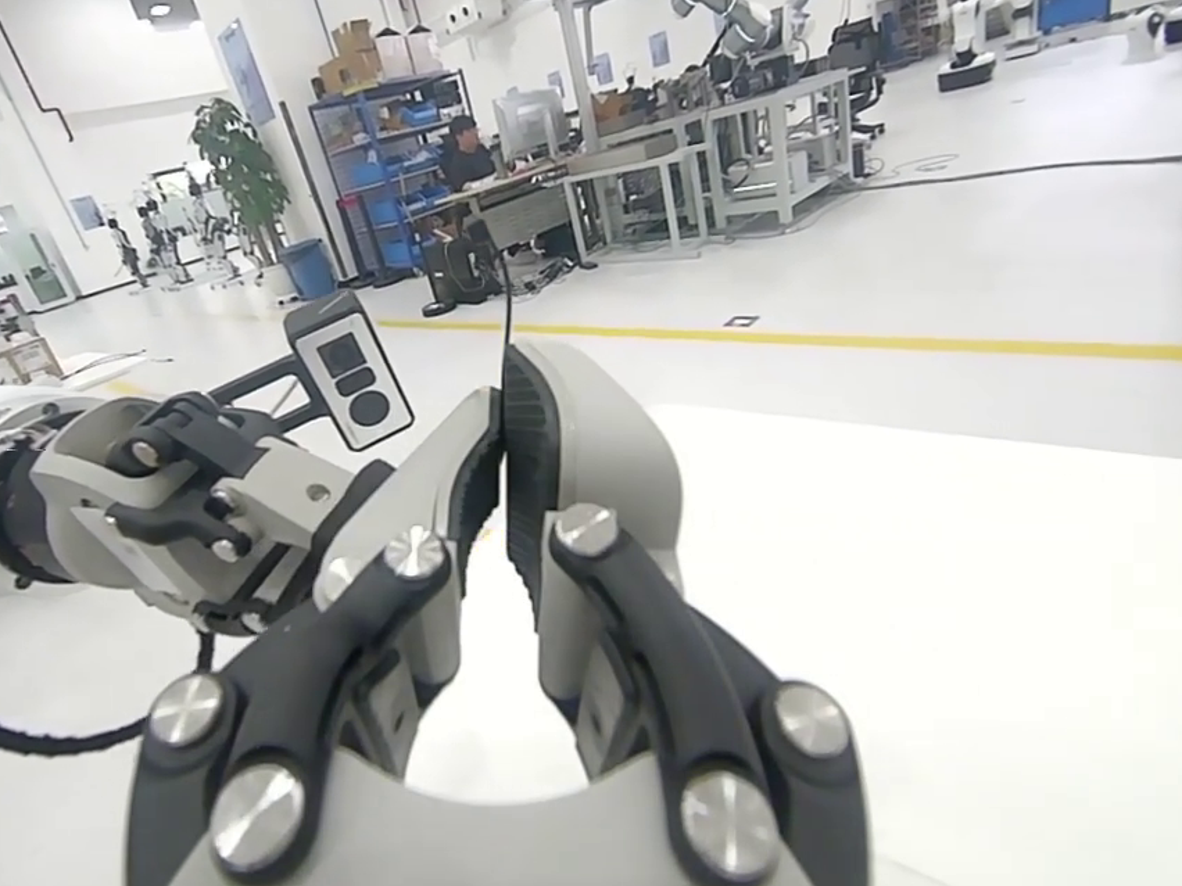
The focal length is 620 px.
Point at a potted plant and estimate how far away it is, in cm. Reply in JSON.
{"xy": [244, 172], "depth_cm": 552.9}
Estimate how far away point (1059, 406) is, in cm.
162.8
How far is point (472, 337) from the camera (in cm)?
359.2
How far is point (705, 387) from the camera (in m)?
2.273
